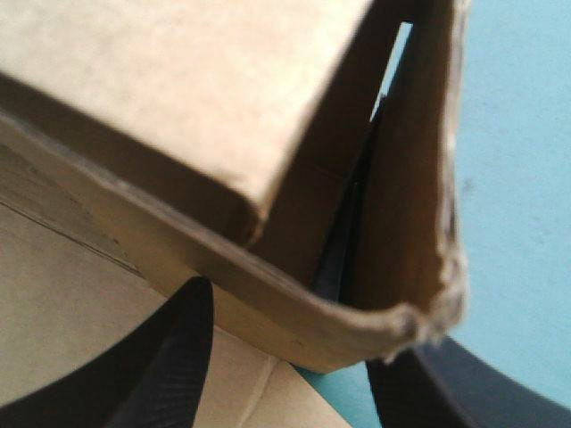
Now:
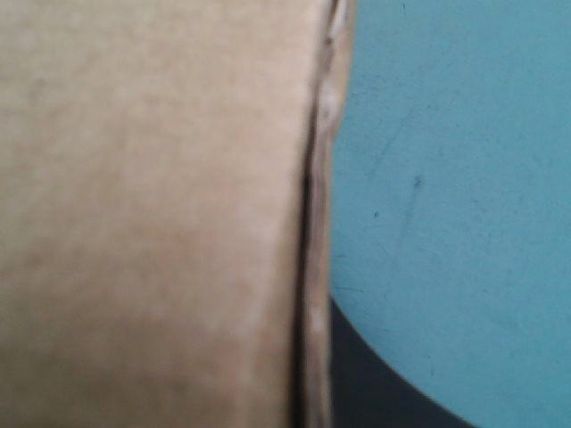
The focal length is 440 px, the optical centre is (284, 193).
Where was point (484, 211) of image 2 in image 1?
[548, 232]
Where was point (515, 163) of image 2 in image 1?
out of view
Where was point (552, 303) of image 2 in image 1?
out of view
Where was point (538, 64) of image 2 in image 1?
out of view
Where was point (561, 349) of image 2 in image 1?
out of view
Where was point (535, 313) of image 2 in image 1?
out of view
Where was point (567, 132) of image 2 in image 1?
out of view
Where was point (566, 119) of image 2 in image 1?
out of view
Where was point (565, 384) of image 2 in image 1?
out of view
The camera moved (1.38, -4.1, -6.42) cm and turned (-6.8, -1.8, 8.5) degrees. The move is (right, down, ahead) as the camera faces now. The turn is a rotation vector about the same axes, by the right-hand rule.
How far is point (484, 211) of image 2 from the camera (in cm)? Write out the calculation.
In image 1: (548, 232)
Lens distortion: small
With the camera's turn undone = (548, 232) rotated by (6.8, 1.8, -8.5) degrees = (567, 139)
Disparity in x = 567 - 484 = 83 px
Pixels from centre = 567 - 284 = 283 px
Depth = (focal length * move right - pixels from centre * move ahead) / disparity = (440 * 1.38 - 283 * (-6.42)) / 83 = (607.2 - (-1816.86)) / 83 = 2424.06 / 83 = 29.2 cm
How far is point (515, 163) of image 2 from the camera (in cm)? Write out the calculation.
In image 1: out of view, so can't triangulate
Depth ~ 30.3 cm
